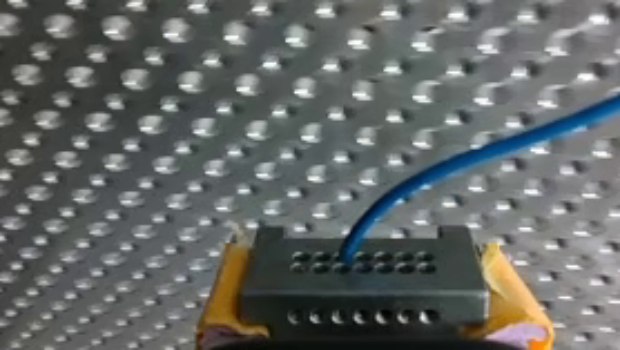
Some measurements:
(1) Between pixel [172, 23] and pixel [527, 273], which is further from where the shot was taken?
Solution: Pixel [527, 273]
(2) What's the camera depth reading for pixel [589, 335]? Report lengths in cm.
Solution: 29.4 centimeters
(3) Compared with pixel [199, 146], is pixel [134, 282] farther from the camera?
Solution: Yes
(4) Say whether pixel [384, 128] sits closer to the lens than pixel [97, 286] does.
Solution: Yes
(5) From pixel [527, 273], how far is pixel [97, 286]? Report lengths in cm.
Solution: 20.2 centimeters
